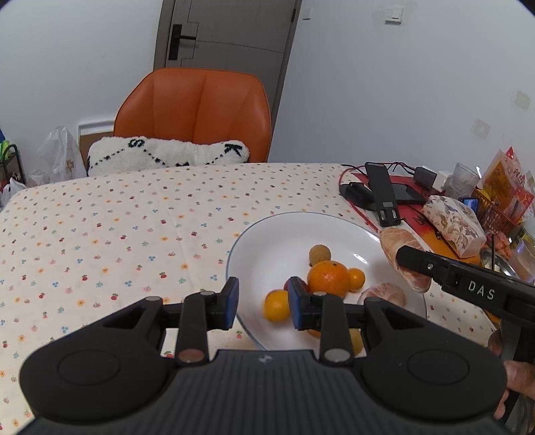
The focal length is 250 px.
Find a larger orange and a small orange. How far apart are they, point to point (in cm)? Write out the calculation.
Larger orange: pixel (328, 278), depth: about 22.6 cm
Small orange: pixel (277, 305), depth: about 20.6 cm
Gap in the image plane: about 5.2 cm
Depth gap = 22.6 - 20.6 = 2.0 cm
Distance = sqrt(gap in the image plane^2 + depth gap^2) = sqrt(5.2^2 + 2.0^2) = 5.6 cm
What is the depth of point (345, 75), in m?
1.072
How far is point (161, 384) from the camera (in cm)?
4.6
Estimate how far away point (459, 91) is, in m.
0.583
